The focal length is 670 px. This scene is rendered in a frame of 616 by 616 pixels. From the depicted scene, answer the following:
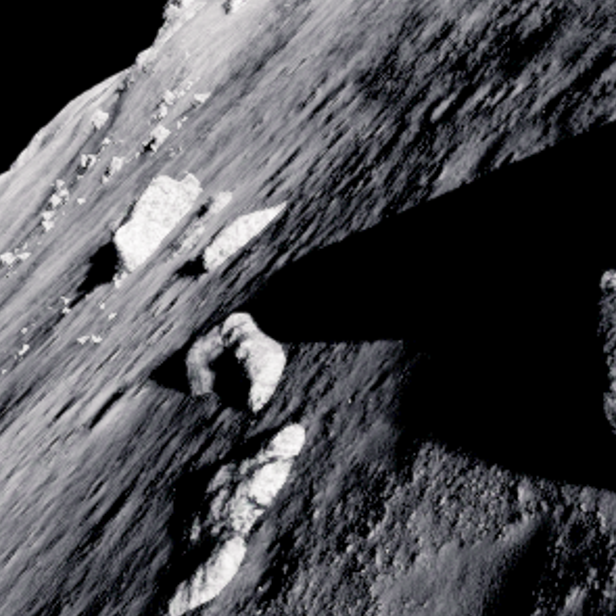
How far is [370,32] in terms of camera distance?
113 feet

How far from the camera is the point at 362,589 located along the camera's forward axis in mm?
7039

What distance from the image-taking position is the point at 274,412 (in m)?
11.1

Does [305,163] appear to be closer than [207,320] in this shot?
No

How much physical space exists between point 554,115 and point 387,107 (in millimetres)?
9854

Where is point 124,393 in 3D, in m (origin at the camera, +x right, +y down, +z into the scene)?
(-5.02, 2.23, 17.79)

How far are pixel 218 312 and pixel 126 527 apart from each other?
271 inches

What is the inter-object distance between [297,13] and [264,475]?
66532 millimetres

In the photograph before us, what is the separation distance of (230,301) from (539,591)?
12.6 metres

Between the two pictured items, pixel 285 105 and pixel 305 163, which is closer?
pixel 305 163

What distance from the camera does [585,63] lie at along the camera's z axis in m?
12.9

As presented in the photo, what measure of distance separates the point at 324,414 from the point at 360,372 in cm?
80

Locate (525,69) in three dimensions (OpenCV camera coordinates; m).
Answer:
(4.73, -5.37, 15.10)

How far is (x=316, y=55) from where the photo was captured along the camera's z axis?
4033 cm

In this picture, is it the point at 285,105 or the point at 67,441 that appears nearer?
the point at 67,441

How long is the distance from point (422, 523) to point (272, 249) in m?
12.1

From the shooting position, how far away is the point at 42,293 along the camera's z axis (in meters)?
43.0

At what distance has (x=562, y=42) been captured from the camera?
1475 cm

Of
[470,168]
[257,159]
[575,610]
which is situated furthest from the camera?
[257,159]

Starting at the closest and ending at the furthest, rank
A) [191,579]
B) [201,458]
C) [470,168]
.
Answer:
[191,579] < [201,458] < [470,168]

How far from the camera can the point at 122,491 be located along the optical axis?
43.1ft

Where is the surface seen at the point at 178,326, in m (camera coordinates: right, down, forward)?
(-3.81, 0.46, 19.01)

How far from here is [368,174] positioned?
17385 mm
